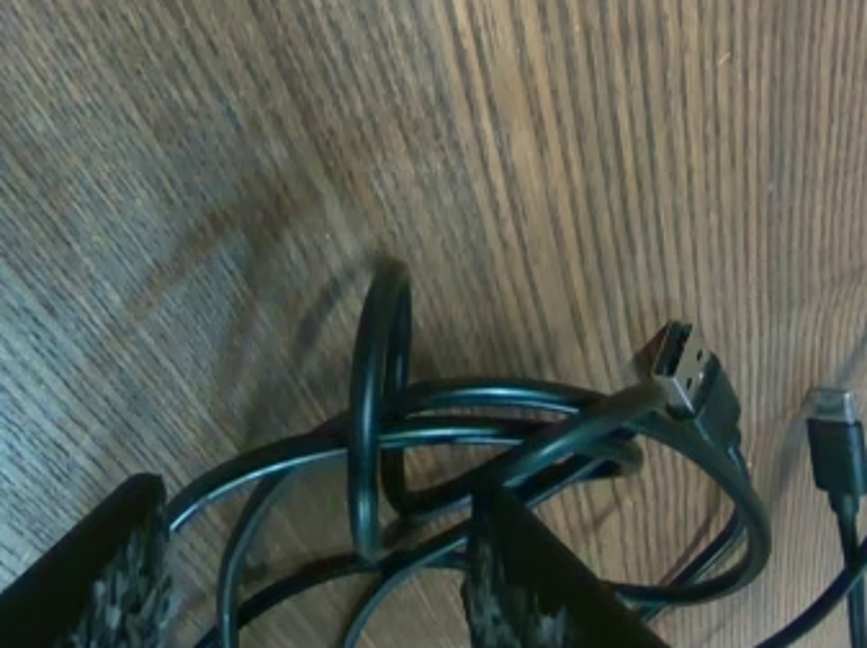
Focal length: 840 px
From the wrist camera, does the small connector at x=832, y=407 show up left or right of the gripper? Easy: right.
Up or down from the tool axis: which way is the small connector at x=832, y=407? It's down.
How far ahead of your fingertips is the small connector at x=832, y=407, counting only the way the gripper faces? I'd say 7.9cm.
